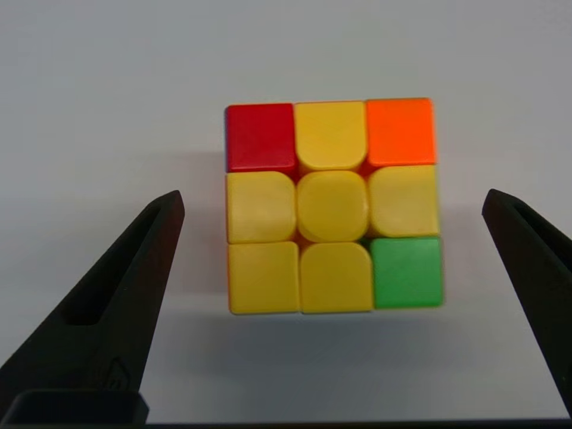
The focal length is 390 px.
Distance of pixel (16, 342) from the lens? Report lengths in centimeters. 16.5 cm
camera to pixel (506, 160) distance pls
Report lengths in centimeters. 16.1 cm
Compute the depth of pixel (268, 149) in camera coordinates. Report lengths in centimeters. 10.7 cm
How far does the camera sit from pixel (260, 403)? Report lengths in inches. 6.2 in
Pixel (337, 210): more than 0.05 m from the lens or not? yes
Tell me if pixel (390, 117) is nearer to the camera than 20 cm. yes
